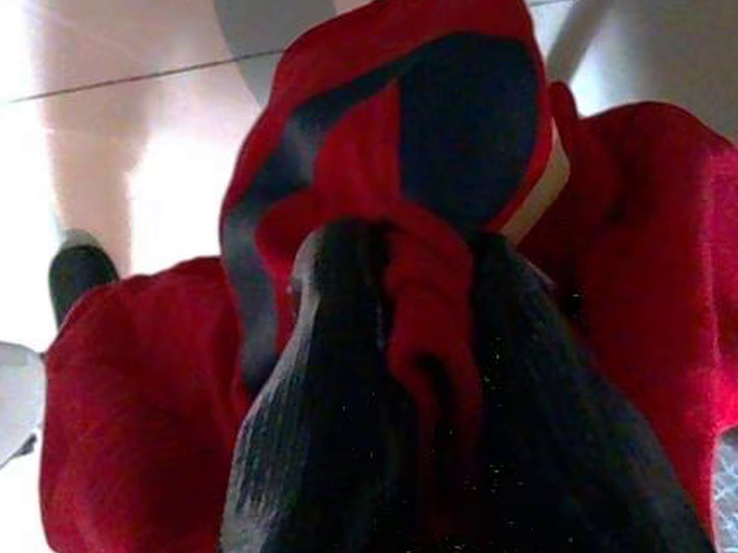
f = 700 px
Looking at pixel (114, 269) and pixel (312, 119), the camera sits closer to pixel (312, 119).
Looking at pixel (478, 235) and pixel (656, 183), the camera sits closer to pixel (478, 235).
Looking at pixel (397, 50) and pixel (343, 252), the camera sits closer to pixel (343, 252).
